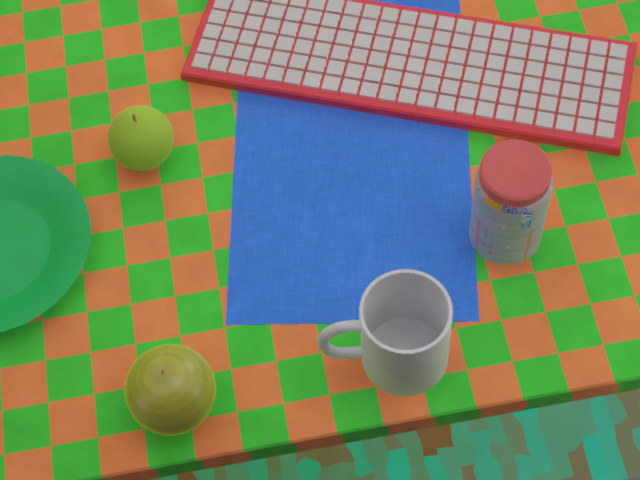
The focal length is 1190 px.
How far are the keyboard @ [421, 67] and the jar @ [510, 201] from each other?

24.0 cm

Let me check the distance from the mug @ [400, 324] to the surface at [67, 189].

33.9 cm

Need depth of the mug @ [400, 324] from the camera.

105.1 cm

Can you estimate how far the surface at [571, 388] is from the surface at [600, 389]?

2.8 cm

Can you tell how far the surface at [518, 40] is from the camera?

117.9 cm

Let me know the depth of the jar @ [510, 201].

98.1 cm

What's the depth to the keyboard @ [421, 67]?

116.9 cm

